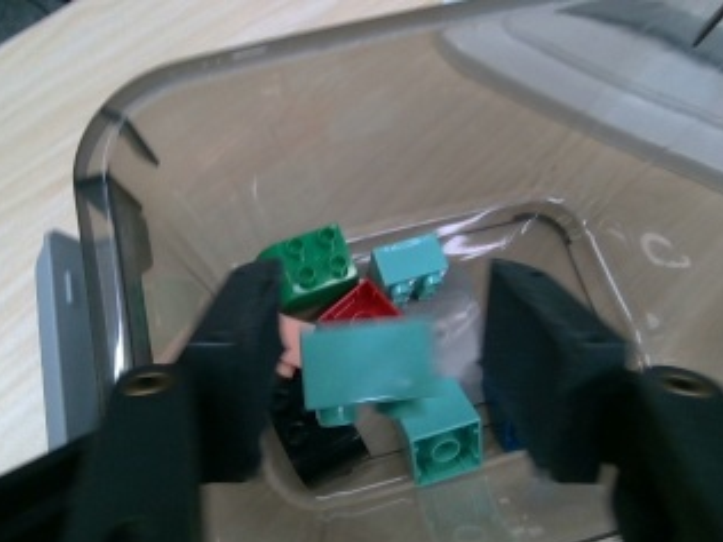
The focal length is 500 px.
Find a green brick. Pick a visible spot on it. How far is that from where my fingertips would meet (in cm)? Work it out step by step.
Where the fingertips would meet: at (385, 307), depth ≈ 11.4 cm
Green brick: at (312, 261), depth ≈ 24.3 cm
Forward = object depth − fingertip depth = 24.3 − 11.4 = 12.9 cm
Right of the fingertips ≈ -2.4 cm
Down from the fingertips ≈ -1.4 cm
Straight-line distance = √(forward² + right² + down²) = √(12.9² + (-2.4)² + (-1.4)²) = 13.2 cm
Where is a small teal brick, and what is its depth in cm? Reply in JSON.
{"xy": [408, 268], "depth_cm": 23.3}
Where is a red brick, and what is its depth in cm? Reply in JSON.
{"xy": [358, 305], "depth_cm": 23.5}
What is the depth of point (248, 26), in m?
0.327
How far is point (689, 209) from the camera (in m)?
0.283
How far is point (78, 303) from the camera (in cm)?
15.2
